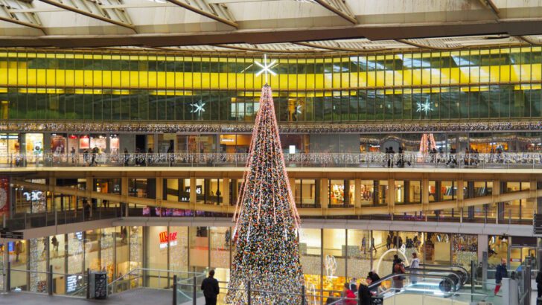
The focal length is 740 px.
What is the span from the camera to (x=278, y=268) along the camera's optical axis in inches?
939

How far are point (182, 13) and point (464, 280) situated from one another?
45.1ft

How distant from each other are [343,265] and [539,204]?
39.0ft

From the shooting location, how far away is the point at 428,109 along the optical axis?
48094 millimetres

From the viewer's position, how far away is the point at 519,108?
45.7 meters

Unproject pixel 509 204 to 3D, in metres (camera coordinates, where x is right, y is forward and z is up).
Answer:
(13.86, 43.12, -3.05)

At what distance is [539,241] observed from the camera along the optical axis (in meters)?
41.9

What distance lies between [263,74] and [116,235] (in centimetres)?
1480

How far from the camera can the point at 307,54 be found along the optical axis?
50438 millimetres

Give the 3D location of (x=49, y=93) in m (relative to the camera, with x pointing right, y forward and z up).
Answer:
(-14.38, 48.19, 3.84)

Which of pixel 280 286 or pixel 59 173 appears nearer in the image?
pixel 280 286

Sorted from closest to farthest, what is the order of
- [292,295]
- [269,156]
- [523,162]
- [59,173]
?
[292,295]
[269,156]
[523,162]
[59,173]

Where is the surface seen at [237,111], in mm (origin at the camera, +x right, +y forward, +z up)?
(-2321, 50875, 2781)

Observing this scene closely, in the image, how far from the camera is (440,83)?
47500 millimetres

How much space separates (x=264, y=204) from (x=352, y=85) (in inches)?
1072

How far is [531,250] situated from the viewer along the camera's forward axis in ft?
135

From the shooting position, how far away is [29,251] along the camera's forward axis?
137 ft

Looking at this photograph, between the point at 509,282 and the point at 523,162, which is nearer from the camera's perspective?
the point at 509,282

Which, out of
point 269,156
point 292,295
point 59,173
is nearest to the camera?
point 292,295

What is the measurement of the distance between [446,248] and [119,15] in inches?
1003

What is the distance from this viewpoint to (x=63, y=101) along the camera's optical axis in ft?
159

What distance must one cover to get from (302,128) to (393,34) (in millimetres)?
25451
